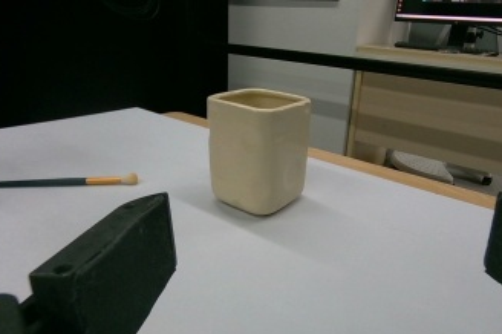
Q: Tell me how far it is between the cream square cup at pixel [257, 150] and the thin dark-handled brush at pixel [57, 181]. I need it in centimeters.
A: Approximately 23.8 centimeters.
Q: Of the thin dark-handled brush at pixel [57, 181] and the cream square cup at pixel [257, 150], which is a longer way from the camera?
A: the thin dark-handled brush
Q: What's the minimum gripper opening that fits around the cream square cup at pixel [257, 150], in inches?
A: 3.8 inches
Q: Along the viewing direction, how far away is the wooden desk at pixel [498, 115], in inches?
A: About 49.0 inches.
